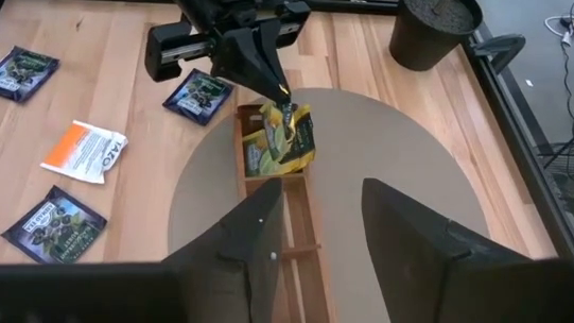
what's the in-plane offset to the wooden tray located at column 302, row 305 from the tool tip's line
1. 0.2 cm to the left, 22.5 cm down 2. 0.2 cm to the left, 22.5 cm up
1
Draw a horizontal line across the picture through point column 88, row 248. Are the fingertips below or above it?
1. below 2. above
2
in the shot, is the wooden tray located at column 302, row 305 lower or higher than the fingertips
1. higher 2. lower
2
